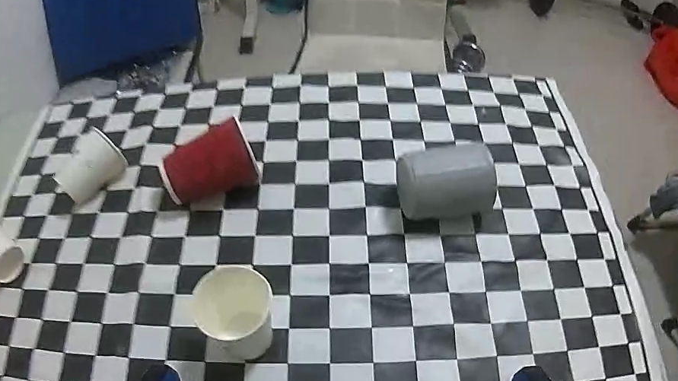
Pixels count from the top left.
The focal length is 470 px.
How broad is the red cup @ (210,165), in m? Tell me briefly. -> The real width of the red cup @ (210,165) is roughly 0.072 metres.
